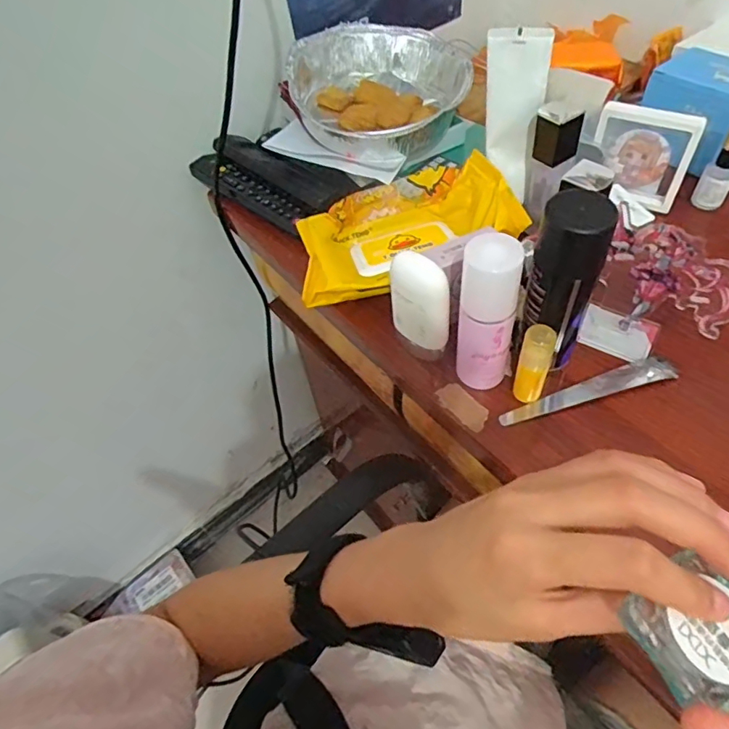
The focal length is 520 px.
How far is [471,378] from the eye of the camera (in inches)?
15.35

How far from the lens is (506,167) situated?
0.46 meters

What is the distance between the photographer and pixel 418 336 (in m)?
0.39

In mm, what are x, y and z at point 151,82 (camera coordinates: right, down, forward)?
(-220, -295, 531)

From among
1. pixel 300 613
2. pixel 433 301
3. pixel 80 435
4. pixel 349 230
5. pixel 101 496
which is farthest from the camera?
pixel 101 496

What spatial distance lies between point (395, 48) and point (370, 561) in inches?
21.41

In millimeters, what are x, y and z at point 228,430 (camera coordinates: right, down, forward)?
(-251, 120, 986)

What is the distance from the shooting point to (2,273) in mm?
503

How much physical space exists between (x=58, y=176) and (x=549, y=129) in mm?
424

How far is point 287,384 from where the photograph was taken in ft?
3.28

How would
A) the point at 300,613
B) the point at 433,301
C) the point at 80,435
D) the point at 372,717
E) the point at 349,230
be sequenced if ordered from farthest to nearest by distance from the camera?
the point at 80,435, the point at 349,230, the point at 372,717, the point at 433,301, the point at 300,613

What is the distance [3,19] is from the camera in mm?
245

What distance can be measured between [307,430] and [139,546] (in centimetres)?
37.7

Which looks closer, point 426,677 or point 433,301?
point 433,301

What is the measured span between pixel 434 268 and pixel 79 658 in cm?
30.1

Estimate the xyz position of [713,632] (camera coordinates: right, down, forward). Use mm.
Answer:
(123, 94, 182)

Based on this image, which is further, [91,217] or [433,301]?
[91,217]

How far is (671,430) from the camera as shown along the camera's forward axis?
0.36 m

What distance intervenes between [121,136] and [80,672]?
1.566 feet

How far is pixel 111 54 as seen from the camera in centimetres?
42.7

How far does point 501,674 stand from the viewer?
17.66 inches

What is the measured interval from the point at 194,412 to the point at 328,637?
722 millimetres

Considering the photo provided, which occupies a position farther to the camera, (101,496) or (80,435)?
(101,496)
